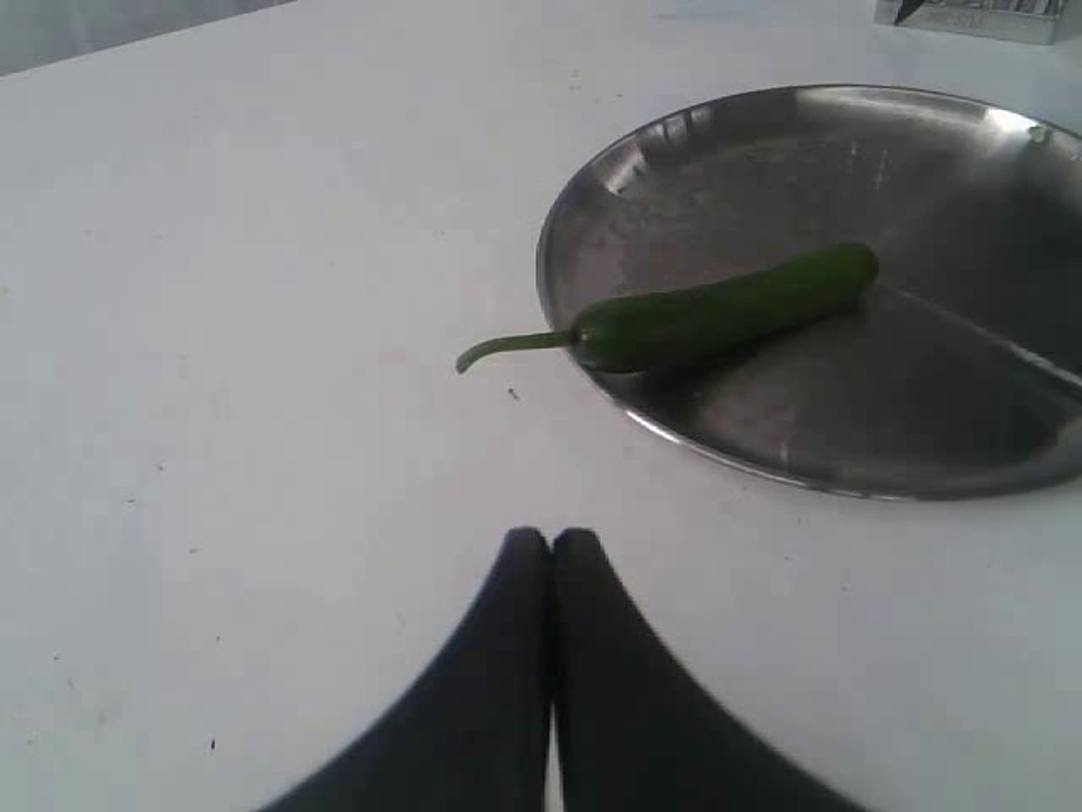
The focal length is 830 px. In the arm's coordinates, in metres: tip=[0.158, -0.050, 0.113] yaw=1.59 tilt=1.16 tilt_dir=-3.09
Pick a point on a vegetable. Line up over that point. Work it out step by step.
Vegetable: pixel (727, 308)
Where the gripper would land: below the image
Error right in the image ≈ 0.060 m
Error up in the image ≈ 0.168 m
Image right, in the arm's axes = (cos(yaw), sin(yaw)) = (cos(1.59), sin(1.59)) = (-0.019, 1.000)
Image up, in the arm's axes = (-sin(yaw), cos(yaw)) = (-1.000, -0.019)
Move = error right × image right + error up × image up = 0.060 × (-0.019, 1.000) + 0.168 × (-1.000, -0.019) = (-0.169, 0.057) m
Target = tip + move = (0.158, -0.050) + (-0.169, 0.057) = (-0.011, 0.007) m
Length of the move = √((-0.169)² + 0.057²) = 0.178 m
Already lined up (within 0.02 m)? 0.178 ≥ 0.02, so no
